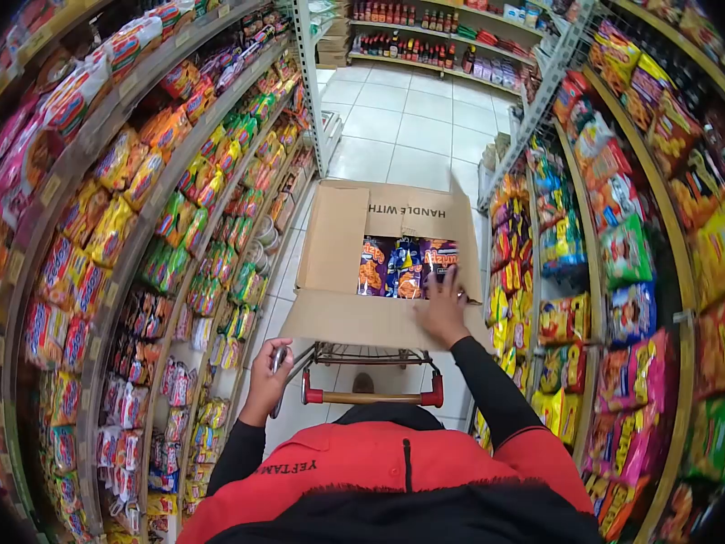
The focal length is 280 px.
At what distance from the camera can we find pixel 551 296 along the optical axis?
0.899 m

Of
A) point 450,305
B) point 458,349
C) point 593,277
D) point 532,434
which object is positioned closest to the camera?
point 532,434

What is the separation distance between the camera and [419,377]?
1256mm

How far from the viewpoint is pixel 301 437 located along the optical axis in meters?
0.266

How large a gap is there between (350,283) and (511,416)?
0.448 meters

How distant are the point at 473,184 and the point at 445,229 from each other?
1290 millimetres

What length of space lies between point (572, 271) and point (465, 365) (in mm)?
770

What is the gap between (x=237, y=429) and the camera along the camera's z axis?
34.3cm

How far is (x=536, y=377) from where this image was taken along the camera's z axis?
0.762 meters

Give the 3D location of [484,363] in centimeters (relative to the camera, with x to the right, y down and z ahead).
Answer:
(20.2, 15.3, 41.3)

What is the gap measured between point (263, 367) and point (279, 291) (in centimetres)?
106.6

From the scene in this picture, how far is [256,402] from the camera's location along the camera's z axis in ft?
1.173

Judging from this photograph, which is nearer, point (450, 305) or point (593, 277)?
point (450, 305)

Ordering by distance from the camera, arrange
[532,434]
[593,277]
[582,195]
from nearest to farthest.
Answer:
[532,434] < [593,277] < [582,195]

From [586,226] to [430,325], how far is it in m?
0.616

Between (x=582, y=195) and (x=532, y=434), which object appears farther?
(x=582, y=195)

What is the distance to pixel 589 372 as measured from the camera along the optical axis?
0.489m

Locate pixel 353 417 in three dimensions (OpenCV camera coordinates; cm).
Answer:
(-1.6, 27.5, 47.5)

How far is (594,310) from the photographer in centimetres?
54.2

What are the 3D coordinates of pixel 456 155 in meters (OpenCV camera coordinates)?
(0.699, -0.860, 1.854)

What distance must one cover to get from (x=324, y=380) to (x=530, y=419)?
109.4 cm

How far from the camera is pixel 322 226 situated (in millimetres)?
722

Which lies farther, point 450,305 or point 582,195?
point 582,195
